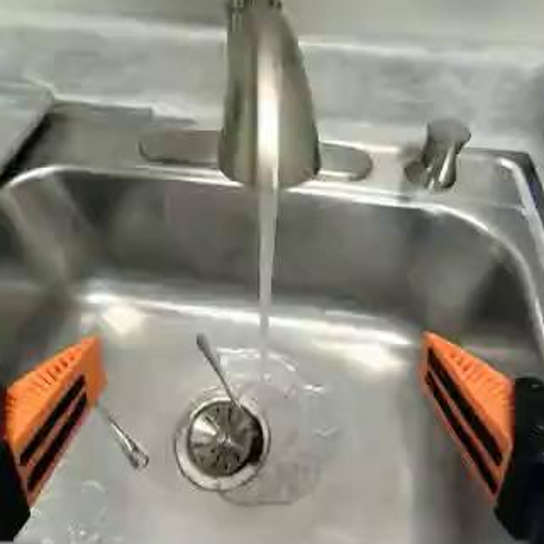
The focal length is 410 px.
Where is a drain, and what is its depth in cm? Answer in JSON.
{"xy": [222, 438], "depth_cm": 48.7}
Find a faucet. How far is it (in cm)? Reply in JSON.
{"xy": [268, 143], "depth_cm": 18.9}
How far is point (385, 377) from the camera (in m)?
0.515
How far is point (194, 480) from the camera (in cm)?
46.0
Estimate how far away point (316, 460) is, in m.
0.469
